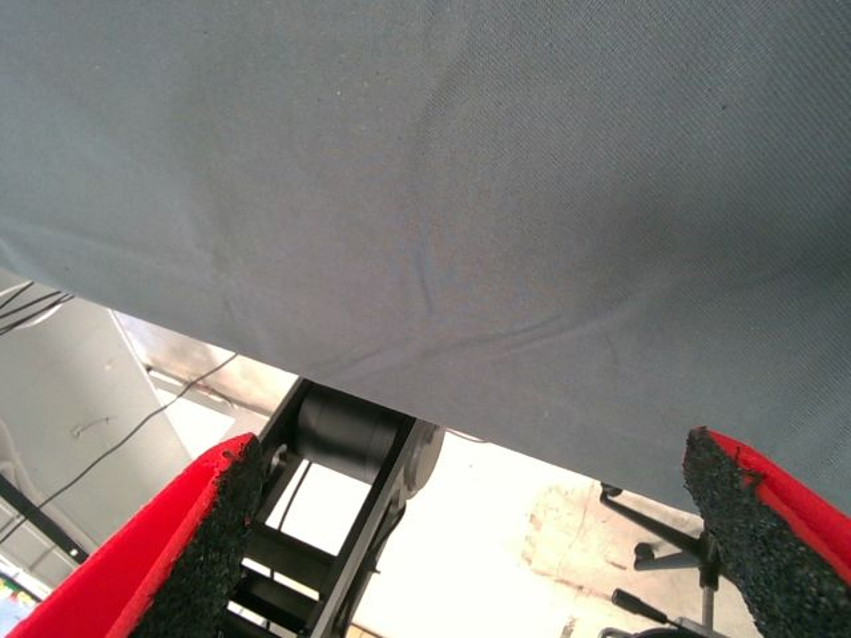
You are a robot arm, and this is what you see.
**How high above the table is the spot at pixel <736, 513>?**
roughly 10.3 centimetres

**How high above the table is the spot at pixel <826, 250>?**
roughly 0.0 centimetres

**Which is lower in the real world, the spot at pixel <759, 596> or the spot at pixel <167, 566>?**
the spot at pixel <759, 596>

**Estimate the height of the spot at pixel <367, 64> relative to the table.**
roughly 0.0 centimetres

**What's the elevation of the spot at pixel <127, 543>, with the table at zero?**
roughly 14.7 centimetres

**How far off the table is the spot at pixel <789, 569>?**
roughly 11.3 centimetres

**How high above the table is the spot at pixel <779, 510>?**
roughly 10.6 centimetres

